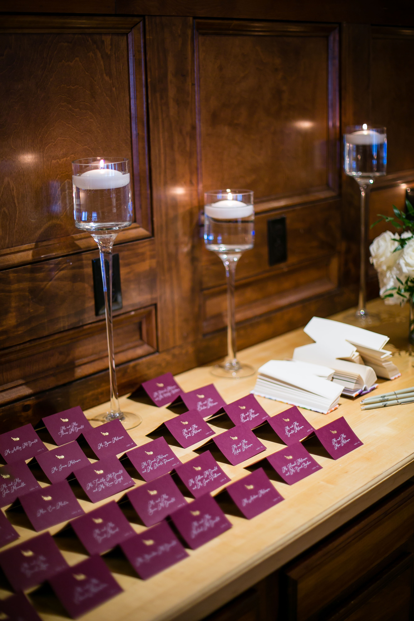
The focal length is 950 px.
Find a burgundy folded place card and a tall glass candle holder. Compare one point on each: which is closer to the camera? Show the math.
Burgundy folded place card: at (84, 586), depth ≈ 115.7 cm
Tall glass candle holder: at (103, 228), depth ≈ 144.4 cm
Compare the depths: 115.7 < 144.4
Answer: burgundy folded place card
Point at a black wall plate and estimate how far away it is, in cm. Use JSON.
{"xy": [100, 285], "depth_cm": 159.9}
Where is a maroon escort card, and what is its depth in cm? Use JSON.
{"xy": [50, 505], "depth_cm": 129.2}
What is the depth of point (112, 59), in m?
1.546
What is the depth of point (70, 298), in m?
1.564
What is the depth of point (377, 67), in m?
2.074
